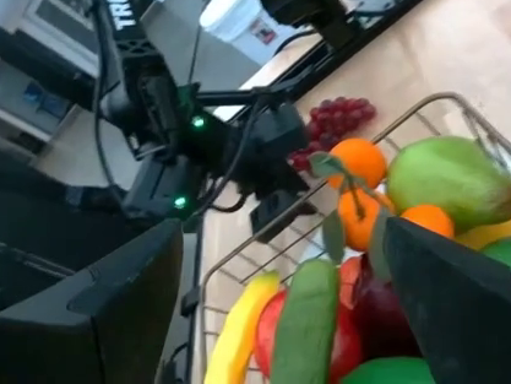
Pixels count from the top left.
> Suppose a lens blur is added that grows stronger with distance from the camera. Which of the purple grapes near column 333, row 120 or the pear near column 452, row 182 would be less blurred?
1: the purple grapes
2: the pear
2
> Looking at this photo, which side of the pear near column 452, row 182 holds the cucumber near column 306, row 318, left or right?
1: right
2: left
2
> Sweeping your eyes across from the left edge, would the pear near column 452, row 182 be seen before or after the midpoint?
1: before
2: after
2
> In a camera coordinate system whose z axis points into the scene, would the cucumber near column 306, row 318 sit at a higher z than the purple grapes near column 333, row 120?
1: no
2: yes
1
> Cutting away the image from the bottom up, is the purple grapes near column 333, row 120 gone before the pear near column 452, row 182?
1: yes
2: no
2
